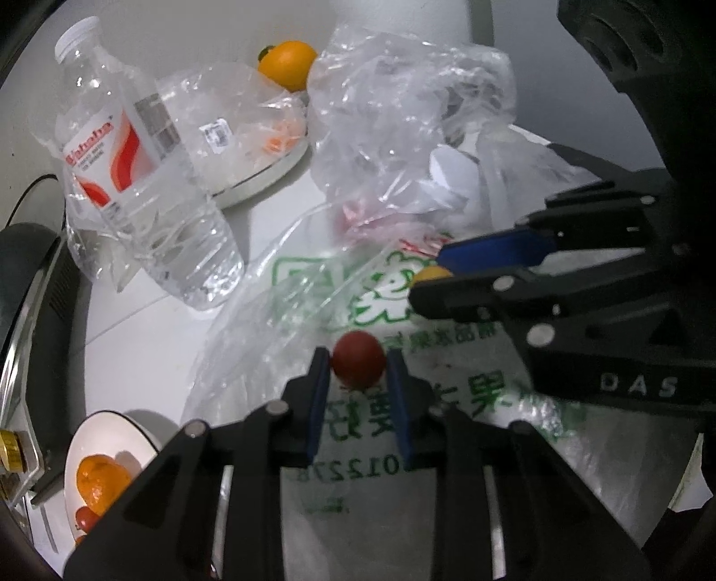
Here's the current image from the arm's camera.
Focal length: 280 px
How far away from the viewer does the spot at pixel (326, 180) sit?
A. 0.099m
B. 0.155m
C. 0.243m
B
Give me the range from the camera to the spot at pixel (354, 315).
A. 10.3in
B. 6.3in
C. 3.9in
B
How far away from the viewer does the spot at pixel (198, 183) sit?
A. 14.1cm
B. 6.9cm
A
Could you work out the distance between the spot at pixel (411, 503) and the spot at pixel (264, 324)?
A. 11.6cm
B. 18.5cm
A
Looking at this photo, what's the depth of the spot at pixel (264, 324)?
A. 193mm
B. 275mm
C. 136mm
C
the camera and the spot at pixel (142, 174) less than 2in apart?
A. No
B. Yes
A
